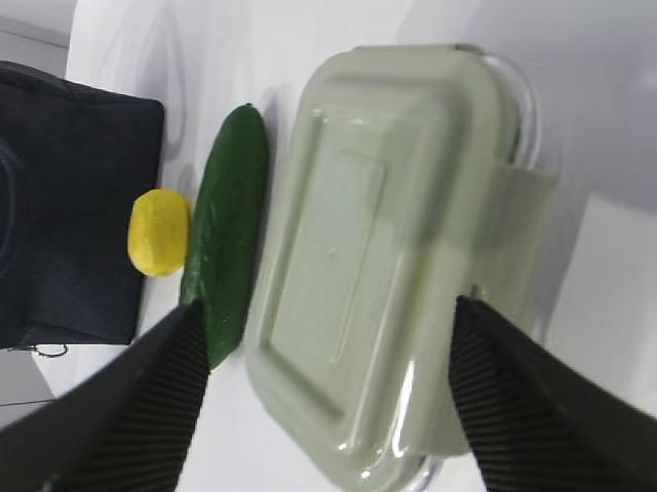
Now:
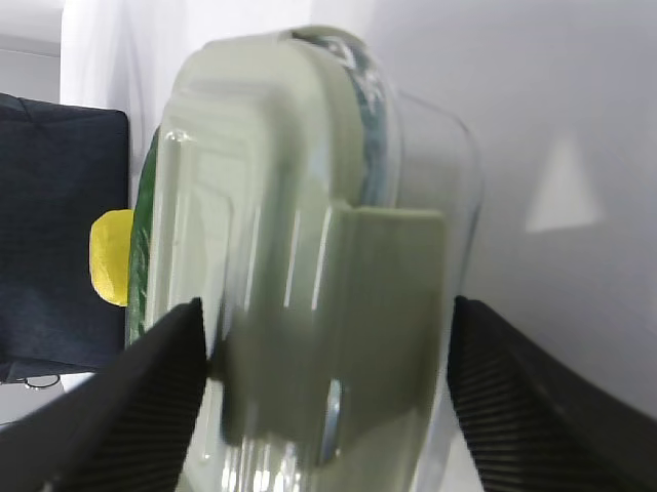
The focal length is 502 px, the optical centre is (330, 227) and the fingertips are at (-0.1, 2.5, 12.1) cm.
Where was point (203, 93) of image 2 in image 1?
[360, 85]
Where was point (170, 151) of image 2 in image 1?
[314, 128]
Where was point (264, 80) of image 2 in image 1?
[438, 78]
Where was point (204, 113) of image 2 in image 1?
[362, 96]
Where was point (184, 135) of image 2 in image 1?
[332, 116]
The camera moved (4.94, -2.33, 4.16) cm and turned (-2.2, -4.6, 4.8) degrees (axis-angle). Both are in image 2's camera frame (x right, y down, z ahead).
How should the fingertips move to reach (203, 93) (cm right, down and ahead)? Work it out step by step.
Match in image 1: (360, 85)
Lens distortion: small
Without the rotation = (360, 85) rotated by (2.2, 4.6, -4.8) degrees = (388, 59)
Parallax in x = 388 - 203 = 185 px
Pixels from centre = 388 - 330 = 58 px
Depth = (focal length * move right - pixels from centre * move ahead) / parallax = (502 * 4.94 - 58 * 4.16) / 185 = (2479.88 - 241.28) / 185 = 2238.6 / 185 = 12.1 cm
Right of the camera = (x - centre x) * depth / focal length = (203 - 330) * 12.1 / 502 = -3.1 cm
Down from the camera = (y - centre y) * depth / focal length = (93 - 227) * 12.1 / 502 = -3.2 cm
Offset = (right, down, depth) - fingertips = (-3.1, -3.2, 12.1) - (-0.1, 2.5, 12.1) = (-3.0, -5.7, 0.0) cm
If I closed now, would that point be between the fingertips? no
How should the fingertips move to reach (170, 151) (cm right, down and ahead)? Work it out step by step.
Match in image 1: (314, 128)
Lens distortion: small
Without the rotation = (314, 128) rotated by (2.2, 4.6, -4.8) degrees = (345, 108)
Parallax in x = 345 - 170 = 175 px
Pixels from centre = 345 - 330 = 15 px
Depth = (focal length * move right - pixels from centre * move ahead) / parallax = (502 * 4.94 - 15 * 4.16) / 175 = (2479.88 - 62.4) / 175 = 2417.48 / 175 = 13.8 cm
Right of the camera = (x - centre x) * depth / focal length = (170 - 330) * 13.8 / 502 = -4.4 cm
Down from the camera = (y - centre y) * depth / focal length = (151 - 227) * 13.8 / 502 = -2.1 cm
Offset = (right, down, depth) - fingertips = (-4.4, -2.1, 13.8) - (-0.1, 2.5, 12.1) = (-4.3, -4.6, 1.7) cm
If I closed now, would that point be between the fingertips? no
